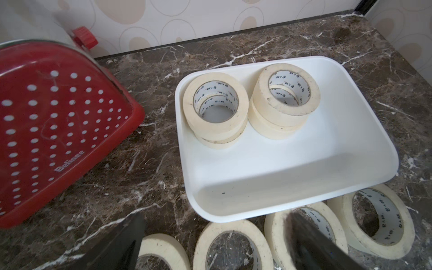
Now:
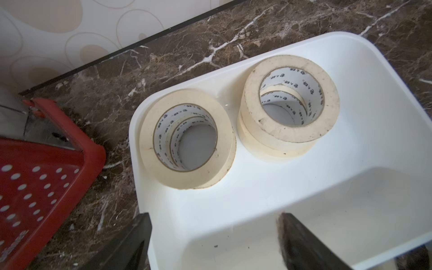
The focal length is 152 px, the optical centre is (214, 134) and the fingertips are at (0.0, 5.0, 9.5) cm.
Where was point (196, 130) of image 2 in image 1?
[215, 108]
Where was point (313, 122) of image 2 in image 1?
[302, 105]
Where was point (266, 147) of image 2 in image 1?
[269, 123]
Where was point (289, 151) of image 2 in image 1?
[284, 127]
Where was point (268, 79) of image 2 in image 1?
[274, 77]
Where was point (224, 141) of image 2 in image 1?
[243, 108]
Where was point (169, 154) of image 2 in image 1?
[199, 115]
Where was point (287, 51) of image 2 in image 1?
[288, 61]
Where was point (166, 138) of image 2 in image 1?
[197, 106]
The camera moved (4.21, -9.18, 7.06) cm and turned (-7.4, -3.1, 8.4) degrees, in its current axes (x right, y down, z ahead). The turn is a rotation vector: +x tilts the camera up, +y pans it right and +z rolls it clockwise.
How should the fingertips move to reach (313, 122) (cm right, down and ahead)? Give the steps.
In image 1: (302, 105)
Lens distortion: small
With the camera's turn undone = (302, 105) rotated by (7.4, 3.1, -8.4) degrees = (310, 68)
Shift in y = 68 - 122 = -54 px
Pixels from centre = 68 - 134 = -66 px
Depth = (focal length * move down - pixels from centre * move ahead) / shift = (152 * (-9.18) - (-66) * 7.06) / (-54) = (-1395.36 - (-465.96)) / (-54) = -929.4 / (-54) = 17.2 cm
Right of the camera = (x - centre x) * depth / focal length = (313 - 214) * 17.2 / 152 = 11.2 cm
Down from the camera = (y - centre y) * depth / focal length = (122 - 134) * 17.2 / 152 = -1.4 cm
From the fingertips = (right, down, depth) - fingertips = (11.2, -1.4, 17.2) - (0.0, 5.0, 9.5) = (11.2, -6.4, 7.7) cm
If I closed now, would that point be between the fingertips? no
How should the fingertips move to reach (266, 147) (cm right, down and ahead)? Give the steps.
In image 1: (269, 123)
Lens distortion: small
With the camera's turn undone = (269, 123) rotated by (7.4, 3.1, -8.4) degrees = (276, 94)
Shift in y = 94 - 147 = -53 px
Pixels from centre = 94 - 134 = -40 px
Depth = (focal length * move down - pixels from centre * move ahead) / shift = (152 * (-9.18) - (-40) * 7.06) / (-53) = (-1395.36 - (-282.4)) / (-53) = -1112.96 / (-53) = 21.0 cm
Right of the camera = (x - centre x) * depth / focal length = (266 - 214) * 21.0 / 152 = 7.2 cm
Down from the camera = (y - centre y) * depth / focal length = (147 - 134) * 21.0 / 152 = 1.8 cm
From the fingertips = (right, down, depth) - fingertips = (7.2, 1.8, 21.0) - (0.0, 5.0, 9.5) = (7.2, -3.2, 11.5) cm
If I closed now, would that point be between the fingertips? no
